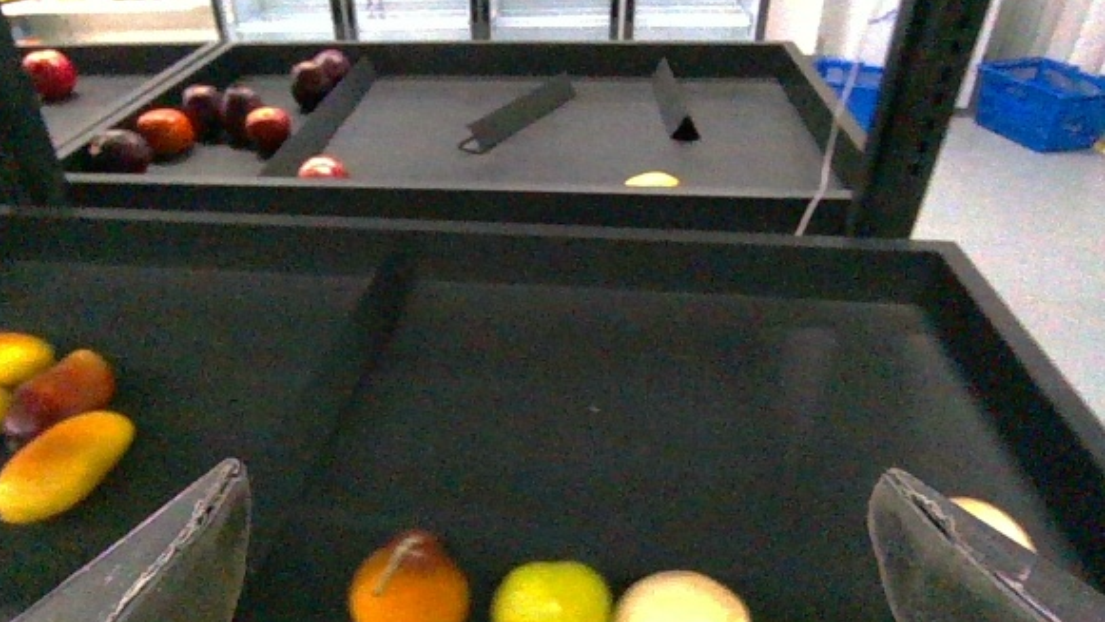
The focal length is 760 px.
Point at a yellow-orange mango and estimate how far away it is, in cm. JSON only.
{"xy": [67, 461], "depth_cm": 62.3}
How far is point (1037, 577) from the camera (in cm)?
7.6
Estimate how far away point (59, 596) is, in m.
0.073
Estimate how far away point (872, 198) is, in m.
0.901
